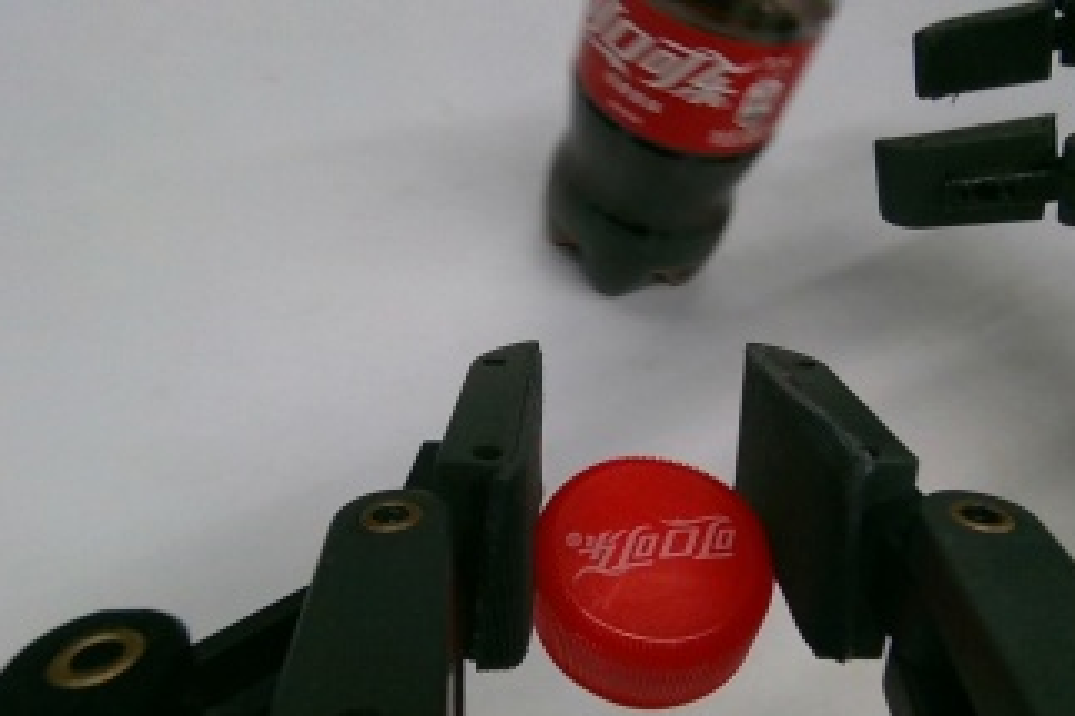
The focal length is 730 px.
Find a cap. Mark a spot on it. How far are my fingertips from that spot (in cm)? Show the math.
Where the fingertips would meet: at (657, 412), depth ≈ 11.2 cm
Cap: at (653, 581), depth ≈ 8.8 cm
Ahead = object depth - fingertip depth = 8.8 - 11.2 = -2.4 cm
Right of the fingertips ≈ -0.2 cm
Down from the fingertips ≈ 2.0 cm
Straight-line distance = √(ahead² + right² + down²) = √((-2.4)² + (-0.2)² + 2.0²) = 3.1 cm
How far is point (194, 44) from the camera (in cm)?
26.7
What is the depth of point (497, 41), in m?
0.309
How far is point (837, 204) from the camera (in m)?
0.302
